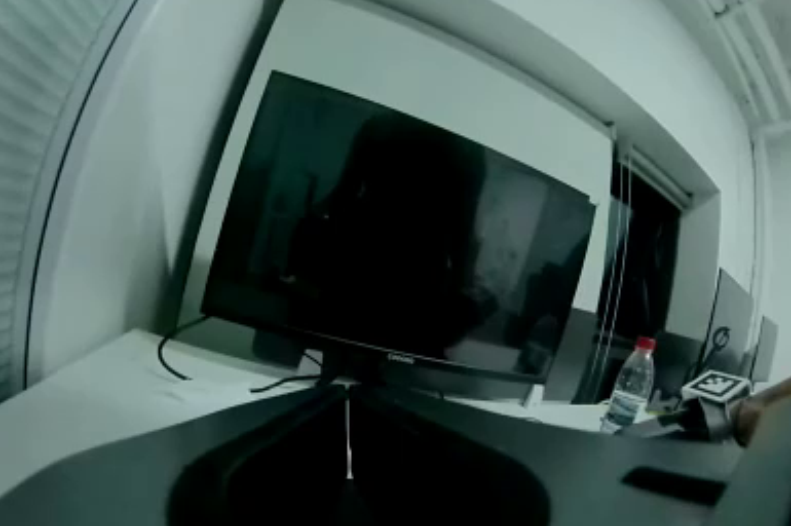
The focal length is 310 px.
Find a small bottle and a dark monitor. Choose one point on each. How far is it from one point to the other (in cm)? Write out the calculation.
Small bottle: at (621, 416), depth: about 37.1 cm
Dark monitor: at (374, 233), depth: about 45.2 cm
Difference in the image plane: about 51.0 cm
Depth difference = 45.2 - 37.1 = 8.1 cm
Total distance = sqrt(difference in the image plane^2 + depth difference^2) = sqrt(51.0^2 + 8.1^2) = 51.6 cm
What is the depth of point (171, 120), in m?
0.533
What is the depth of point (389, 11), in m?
0.858
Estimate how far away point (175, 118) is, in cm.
54.9
